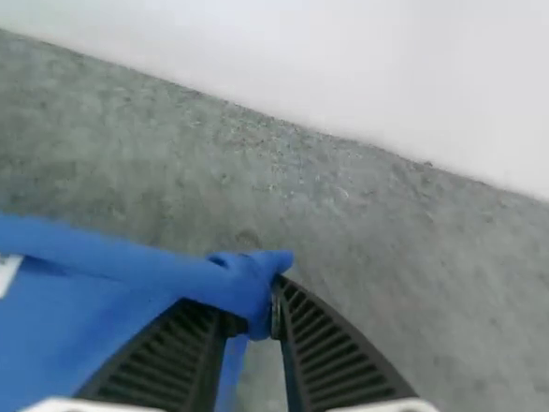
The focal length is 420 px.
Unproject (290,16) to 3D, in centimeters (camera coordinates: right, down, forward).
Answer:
(1.0, -11.3, 25.3)

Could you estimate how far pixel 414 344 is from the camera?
0.266 meters

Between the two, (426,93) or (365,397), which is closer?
(365,397)

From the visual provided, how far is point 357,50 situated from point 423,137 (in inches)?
3.70

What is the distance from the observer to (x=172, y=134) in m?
0.293

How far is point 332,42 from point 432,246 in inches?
6.15

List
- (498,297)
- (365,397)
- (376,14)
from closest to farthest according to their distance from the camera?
(365,397)
(376,14)
(498,297)

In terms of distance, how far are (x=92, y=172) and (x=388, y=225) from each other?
0.201 meters

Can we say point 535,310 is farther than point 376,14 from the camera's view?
Yes

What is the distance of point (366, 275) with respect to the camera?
0.915 ft

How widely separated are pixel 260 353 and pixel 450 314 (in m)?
0.131

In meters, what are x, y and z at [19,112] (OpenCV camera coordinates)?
(-0.163, -0.060, 0.276)

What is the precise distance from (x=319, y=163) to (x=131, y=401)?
0.808ft

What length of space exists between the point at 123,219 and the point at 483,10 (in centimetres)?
23.9

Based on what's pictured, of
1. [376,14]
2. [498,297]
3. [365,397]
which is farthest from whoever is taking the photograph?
[498,297]

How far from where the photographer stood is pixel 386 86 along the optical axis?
0.286 meters

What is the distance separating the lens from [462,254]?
30.2cm

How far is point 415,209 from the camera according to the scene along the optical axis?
30.9 cm

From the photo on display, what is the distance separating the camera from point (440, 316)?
0.278m

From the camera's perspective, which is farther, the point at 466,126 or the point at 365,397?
the point at 466,126

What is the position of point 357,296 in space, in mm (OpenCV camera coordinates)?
(54, 58, 271)

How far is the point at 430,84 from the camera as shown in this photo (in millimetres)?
277

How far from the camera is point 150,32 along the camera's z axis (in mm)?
284
